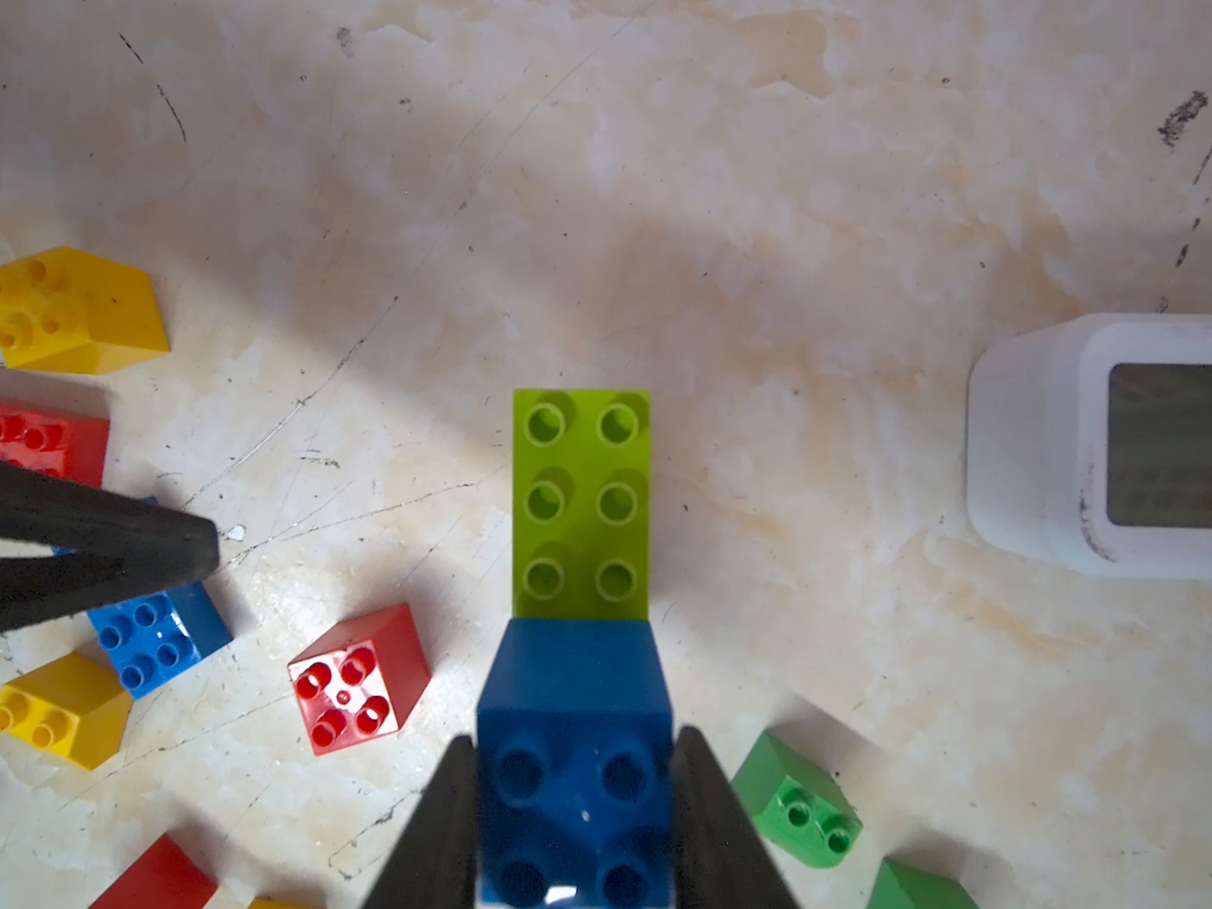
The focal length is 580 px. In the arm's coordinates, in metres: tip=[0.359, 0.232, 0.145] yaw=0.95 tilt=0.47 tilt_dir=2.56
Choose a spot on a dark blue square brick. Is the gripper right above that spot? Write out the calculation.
Dark blue square brick: at (574, 762)
Going straight down, the gripper lands at: (562, 777)
Offset right in the image ≈ 0.002 m
Offset up in the image ≈ 0.005 m
Image right, in the arm's axes = (cos(yaw), sin(yaw)) = (cos(0.95), sin(0.95)) = (0.582, 0.813)
Image up, in the arm's axes = (-sin(yaw), cos(yaw)) = (-0.813, 0.582)
Move = offset right × image right + offset up × image up = 0.002 × (0.582, 0.813) + 0.005 × (-0.813, 0.582) = (-0.003, 0.005) m
Target = tip + move = (0.359, 0.232) + (-0.003, 0.005) = (0.356, 0.237) m
Length of the move = √((-0.003)² + 0.005²) = 0.006 m
Lined up (within 0.02 m)? 0.006 < 0.02, so yes
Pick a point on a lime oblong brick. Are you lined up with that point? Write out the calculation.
Lime oblong brick: at (581, 504)
Going straight down, the gripper lands at: (562, 777)
Offset right in the image ≈ 0.003 m
Offset up in the image ≈ 0.038 m
Image right, in the arm's axes = (cos(yaw), sin(yaw)) = (cos(0.95), sin(0.95)) = (0.582, 0.813)
Image up, in the arm's axes = (-sin(yaw), cos(yaw)) = (-0.813, 0.582)
Move = offset right × image right + offset up × image up = 0.003 × (0.582, 0.813) + 0.038 × (-0.813, 0.582) = (-0.029, 0.025) m
Target = tip + move = (0.359, 0.232) + (-0.029, 0.025) = (0.330, 0.257) m
Length of the move = √((-0.029)² + 0.025²) = 0.038 m
Lined up (within 0.02 m)? 0.038 ≥ 0.02, so no
